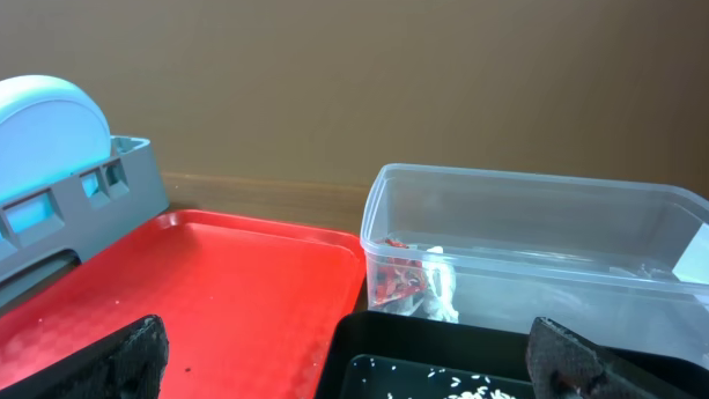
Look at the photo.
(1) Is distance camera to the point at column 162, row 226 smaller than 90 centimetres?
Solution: yes
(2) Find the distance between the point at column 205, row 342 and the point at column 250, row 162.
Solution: approx. 382 millimetres
